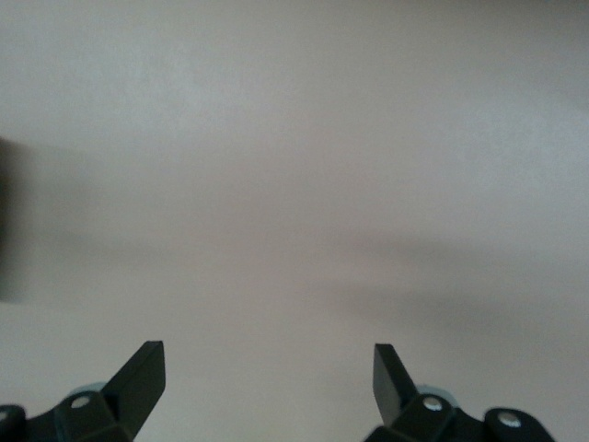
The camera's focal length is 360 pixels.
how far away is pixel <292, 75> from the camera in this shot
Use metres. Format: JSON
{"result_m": 0.478}
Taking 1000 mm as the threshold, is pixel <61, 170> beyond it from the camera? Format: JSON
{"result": false}
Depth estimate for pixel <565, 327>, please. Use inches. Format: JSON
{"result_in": 20.6}
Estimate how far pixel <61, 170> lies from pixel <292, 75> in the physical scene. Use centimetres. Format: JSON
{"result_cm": 36.0}
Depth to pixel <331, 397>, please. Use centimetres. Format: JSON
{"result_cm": 55.8}
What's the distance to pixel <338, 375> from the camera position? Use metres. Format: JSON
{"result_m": 0.551}
